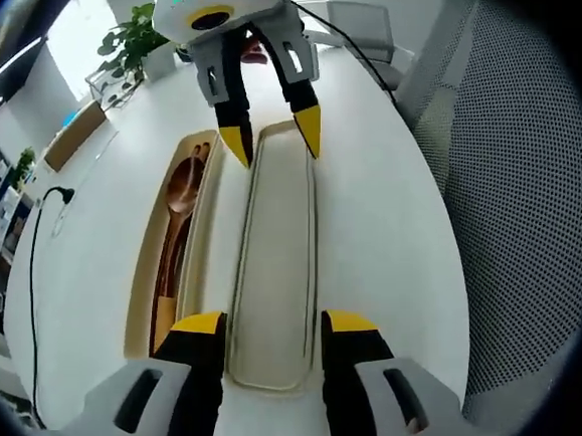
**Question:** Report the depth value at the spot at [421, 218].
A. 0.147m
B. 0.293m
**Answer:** A

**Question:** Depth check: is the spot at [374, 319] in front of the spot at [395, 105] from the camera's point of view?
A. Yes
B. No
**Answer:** A

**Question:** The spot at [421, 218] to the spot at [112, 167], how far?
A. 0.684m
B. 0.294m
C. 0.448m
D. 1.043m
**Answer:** C

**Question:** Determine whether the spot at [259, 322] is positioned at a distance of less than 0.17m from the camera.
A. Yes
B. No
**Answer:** A

